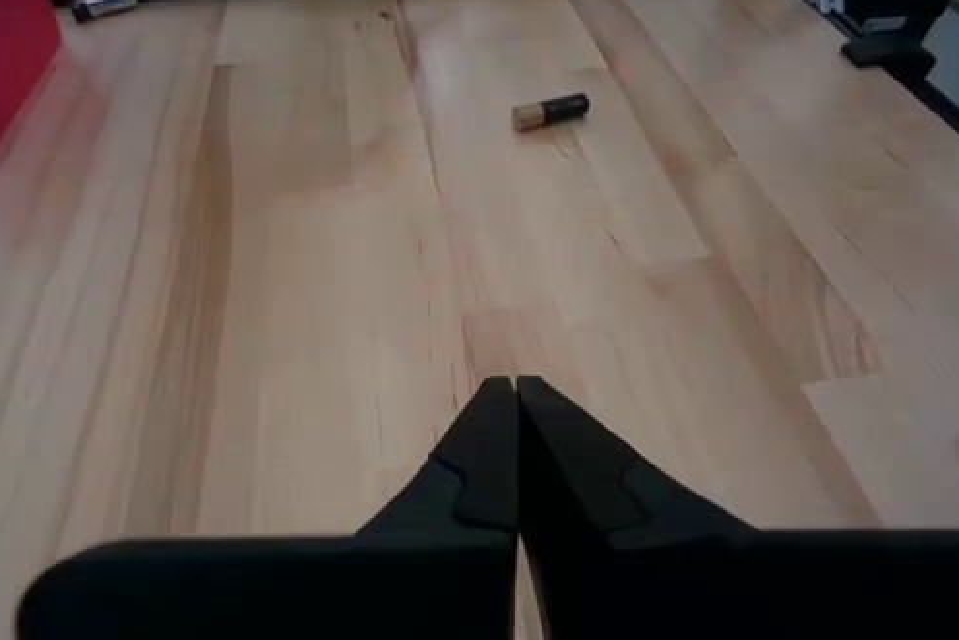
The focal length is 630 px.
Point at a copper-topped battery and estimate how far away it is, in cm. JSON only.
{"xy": [539, 115], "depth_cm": 39.0}
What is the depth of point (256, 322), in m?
0.294
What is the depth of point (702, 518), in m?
0.060
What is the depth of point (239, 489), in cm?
23.9
